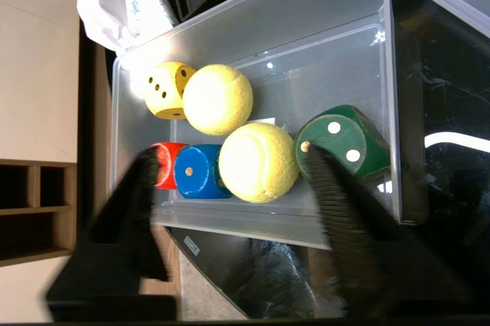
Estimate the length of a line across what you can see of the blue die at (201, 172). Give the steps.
Real size ≈ 4.9 cm
Opposite edges: (200, 144), (203, 198)
Size in the image = √((203 - 200)² + (198 - 144)²) = 54 px
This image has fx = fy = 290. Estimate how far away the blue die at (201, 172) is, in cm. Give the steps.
Distance from the camera = focal length · real size / size in the image = 290 · 4.9 / 54 = 26.3 cm
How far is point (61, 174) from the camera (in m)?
1.19
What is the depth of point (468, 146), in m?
0.18
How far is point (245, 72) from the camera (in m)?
0.29
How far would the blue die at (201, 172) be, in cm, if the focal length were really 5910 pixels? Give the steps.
Distance from the camera = focal length · real size / size in the image = 5910 · 4.9 / 54 = 536.3 cm
